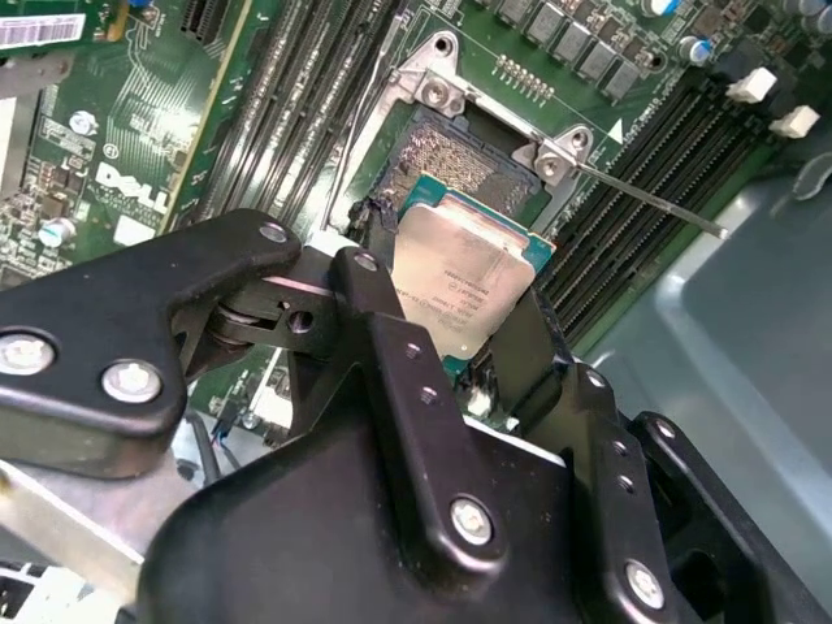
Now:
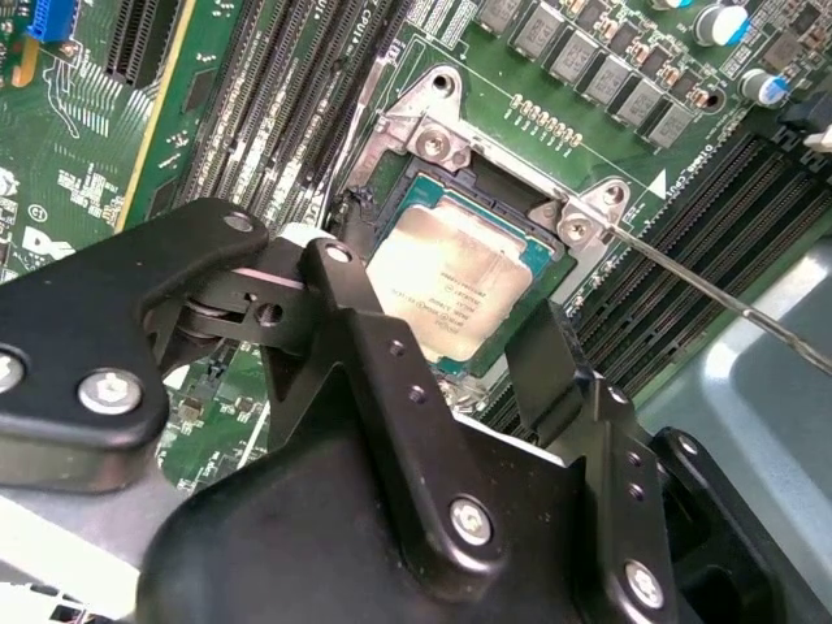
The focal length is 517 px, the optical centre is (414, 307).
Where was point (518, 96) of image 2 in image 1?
[502, 56]
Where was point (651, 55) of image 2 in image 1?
[607, 23]
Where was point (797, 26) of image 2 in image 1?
[719, 2]
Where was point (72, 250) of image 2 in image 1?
[136, 185]
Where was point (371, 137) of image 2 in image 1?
[385, 88]
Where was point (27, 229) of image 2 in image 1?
[101, 165]
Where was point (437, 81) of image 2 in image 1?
[438, 43]
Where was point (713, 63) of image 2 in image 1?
[655, 30]
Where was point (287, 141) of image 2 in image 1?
[319, 90]
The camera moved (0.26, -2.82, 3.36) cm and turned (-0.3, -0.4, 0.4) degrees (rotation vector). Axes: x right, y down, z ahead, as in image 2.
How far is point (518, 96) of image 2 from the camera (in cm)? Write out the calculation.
Same point in image 1: (502, 56)
Lens distortion: small
With the camera's turn undone = (502, 56) rotated by (0.3, 0.4, -0.4) degrees = (504, 52)
Shift in y = 52 - 96 = -44 px
Pixels from centre = 52 - 307 = -255 px
Depth = (focal length * move down - pixels from centre * move ahead) / shift = (517 * (-2.82) - (-255) * 3.36) / (-44) = (-1457.94 - (-856.8)) / (-44) = -601.14 / (-44) = 13.7 cm
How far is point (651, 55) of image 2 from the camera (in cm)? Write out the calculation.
Same point in image 1: (607, 23)
Lens distortion: small
With the camera's turn undone = (607, 23) rotated by (0.3, 0.4, -0.4) degrees = (610, 17)
Shift in x = 610 - 651 = -41 px
Pixels from centre = 610 - 414 = 196 px
Depth = (focal length * move right - pixels from centre * move ahead) / shift = (517 * 0.26 - 196 * 3.36) / (-41) = (134.42 - 658.56) / (-41) = -524.14 / (-41) = 12.8 cm
